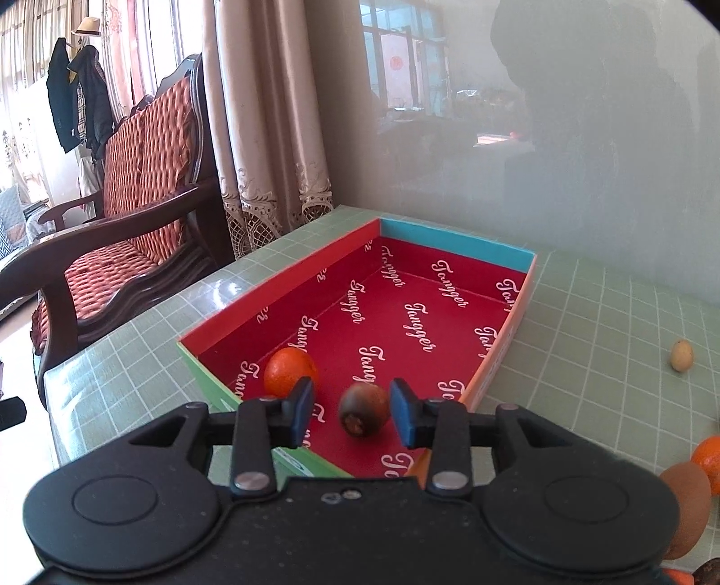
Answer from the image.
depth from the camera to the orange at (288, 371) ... 20.0 cm.
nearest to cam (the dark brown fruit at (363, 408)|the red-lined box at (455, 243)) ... The dark brown fruit.
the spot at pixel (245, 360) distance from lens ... 24.8 cm.
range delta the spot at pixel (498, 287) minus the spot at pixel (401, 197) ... -25.3 cm.
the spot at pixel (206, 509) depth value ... 4.6 cm.
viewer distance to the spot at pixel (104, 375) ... 25.5 cm.
